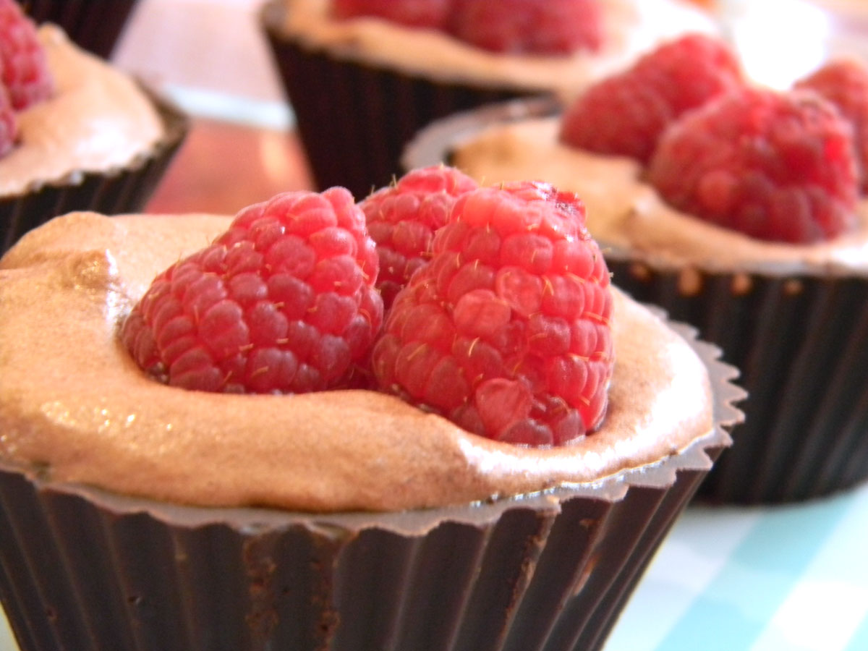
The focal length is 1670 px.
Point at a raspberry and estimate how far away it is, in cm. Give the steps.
Pixel: (507, 320)
Edge pixels: (483, 435), (530, 182)
Span in pixels = sqrt((530 - 483)^2 + (435 - 182)^2) = 257 px
Physical span: about 2.1 cm
Distance from the camera = focal length * physical span / span in pixels = 1670 * 2.1 / 257 = 13.6 cm
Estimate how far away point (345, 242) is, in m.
0.14
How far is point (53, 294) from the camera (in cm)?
14.4
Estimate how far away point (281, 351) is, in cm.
13.5
